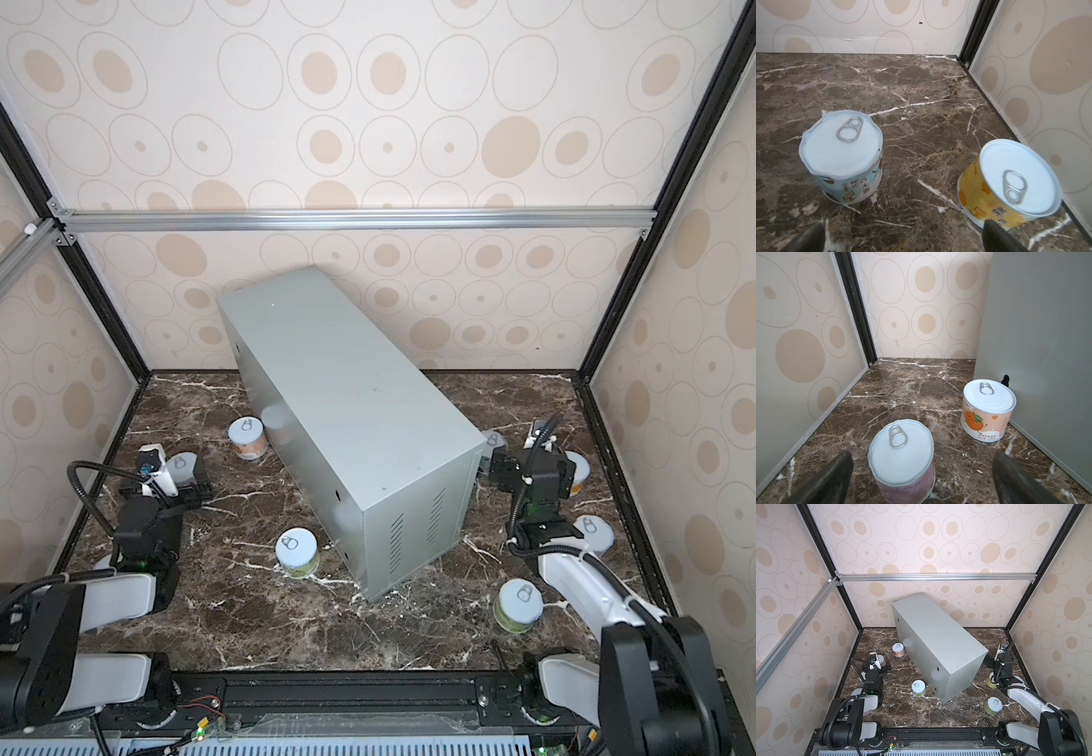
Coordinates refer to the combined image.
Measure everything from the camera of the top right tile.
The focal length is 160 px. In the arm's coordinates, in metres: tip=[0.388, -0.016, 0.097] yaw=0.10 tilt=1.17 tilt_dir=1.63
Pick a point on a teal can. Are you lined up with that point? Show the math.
Teal can: pixel (844, 154)
Going straight down, the gripper lands at: (892, 251)
Error right in the picture ≈ -0.050 m
Error up in the picture ≈ 0.063 m
Picture right, in the arm's axes = (cos(yaw), sin(yaw)) = (cos(0.10), sin(0.10)) = (0.995, 0.100)
Picture up, in the arm's axes = (-sin(yaw), cos(yaw)) = (-0.100, 0.995)
Move = error right × picture right + error up × picture up = -0.050 × (0.995, 0.100) + 0.063 × (-0.100, 0.995) = (-0.056, 0.058) m
Goal = tip + move = (0.388, -0.016) + (-0.056, 0.058) = (0.332, 0.042) m
Length of the move = √((-0.056)² + 0.058²) = 0.081 m
Lined up (within 0.02 m)? 0.081 ≥ 0.02, so no
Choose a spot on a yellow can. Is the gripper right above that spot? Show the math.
Yellow can: pixel (1014, 184)
Going straight down, the gripper lands at: (892, 251)
Error right in the picture ≈ 0.109 m
Error up in the picture ≈ 0.042 m
Picture right, in the arm's axes = (cos(yaw), sin(yaw)) = (cos(0.10), sin(0.10)) = (0.995, 0.100)
Picture up, in the arm's axes = (-sin(yaw), cos(yaw)) = (-0.100, 0.995)
Move = error right × picture right + error up × picture up = 0.109 × (0.995, 0.100) + 0.042 × (-0.100, 0.995) = (0.104, 0.053) m
Goal = tip + move = (0.388, -0.016) + (0.104, 0.053) = (0.492, 0.037) m
Length of the move = √(0.104² + 0.053²) = 0.117 m
Lined up (within 0.02 m)? 0.117 ≥ 0.02, so no
